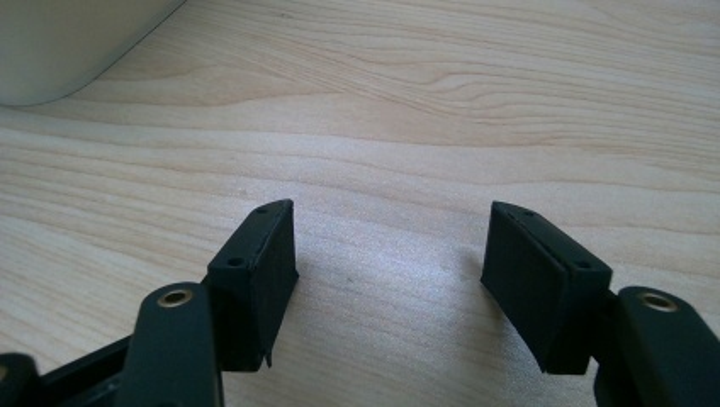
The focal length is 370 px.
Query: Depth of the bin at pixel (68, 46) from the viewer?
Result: around 0.179 meters
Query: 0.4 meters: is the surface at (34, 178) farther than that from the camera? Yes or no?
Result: no
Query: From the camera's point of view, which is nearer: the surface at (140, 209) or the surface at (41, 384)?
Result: the surface at (41, 384)
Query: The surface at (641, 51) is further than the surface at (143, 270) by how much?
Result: around 0.036 meters
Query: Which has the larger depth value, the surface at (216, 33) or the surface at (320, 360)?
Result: the surface at (216, 33)
